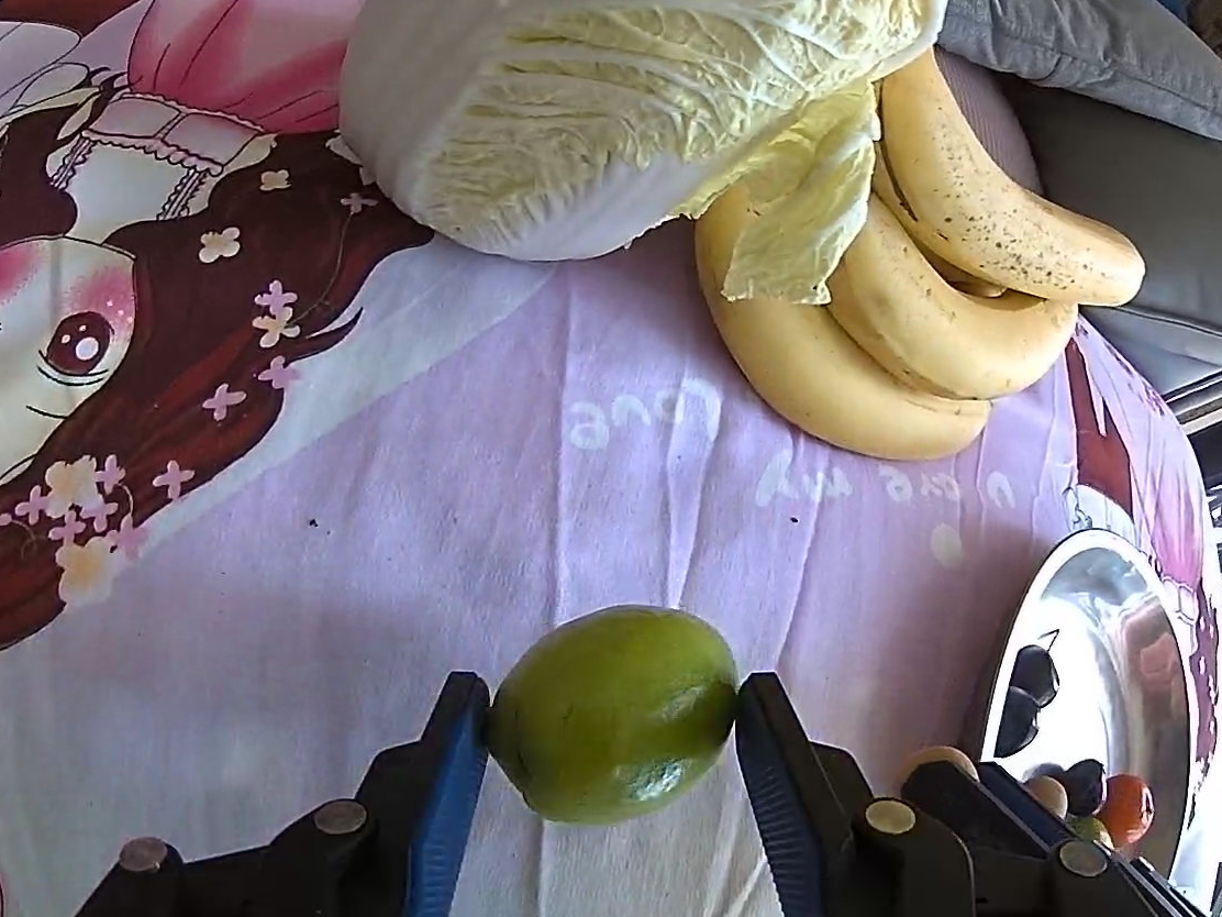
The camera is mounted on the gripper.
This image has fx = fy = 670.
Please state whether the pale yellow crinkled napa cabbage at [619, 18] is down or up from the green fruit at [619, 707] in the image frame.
Up
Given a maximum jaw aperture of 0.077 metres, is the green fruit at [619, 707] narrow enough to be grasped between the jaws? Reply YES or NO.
YES
